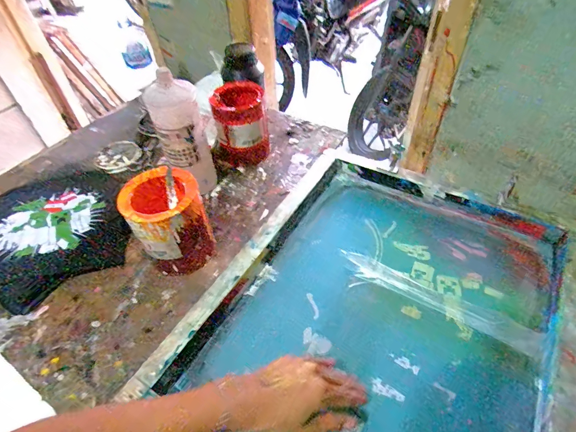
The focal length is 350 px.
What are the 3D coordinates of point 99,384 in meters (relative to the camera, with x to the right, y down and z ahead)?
(-0.249, 0.223, 0.457)

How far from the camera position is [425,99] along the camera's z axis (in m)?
0.68

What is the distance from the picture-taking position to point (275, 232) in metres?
0.56

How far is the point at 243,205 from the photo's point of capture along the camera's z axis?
66.1 centimetres

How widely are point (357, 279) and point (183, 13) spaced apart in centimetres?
78.3

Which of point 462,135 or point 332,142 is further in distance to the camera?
point 332,142

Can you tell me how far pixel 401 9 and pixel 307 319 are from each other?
4.552 feet

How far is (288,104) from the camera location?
1.87 meters

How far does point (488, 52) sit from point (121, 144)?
73.7 cm

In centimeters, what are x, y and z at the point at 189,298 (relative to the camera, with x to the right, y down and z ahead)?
(-15.3, 12.9, 54.1)

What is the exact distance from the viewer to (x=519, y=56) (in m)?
0.56

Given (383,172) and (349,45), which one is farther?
(349,45)

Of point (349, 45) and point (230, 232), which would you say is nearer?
point (230, 232)

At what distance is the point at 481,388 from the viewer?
0.42m

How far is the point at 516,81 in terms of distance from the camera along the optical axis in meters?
0.58

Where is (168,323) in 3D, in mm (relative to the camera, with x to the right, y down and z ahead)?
(-177, 160, 513)

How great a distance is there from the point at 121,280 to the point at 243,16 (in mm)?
603

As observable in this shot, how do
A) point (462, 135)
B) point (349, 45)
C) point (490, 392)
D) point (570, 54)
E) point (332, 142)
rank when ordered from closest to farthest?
point (490, 392) < point (570, 54) < point (462, 135) < point (332, 142) < point (349, 45)

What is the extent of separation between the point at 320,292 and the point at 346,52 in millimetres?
2002

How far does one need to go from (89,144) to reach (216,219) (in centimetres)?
47.3

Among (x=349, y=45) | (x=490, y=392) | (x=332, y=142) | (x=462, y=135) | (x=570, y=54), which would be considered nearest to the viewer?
(x=490, y=392)

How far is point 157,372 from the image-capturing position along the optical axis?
1.378 ft

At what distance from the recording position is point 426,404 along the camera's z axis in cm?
41.6
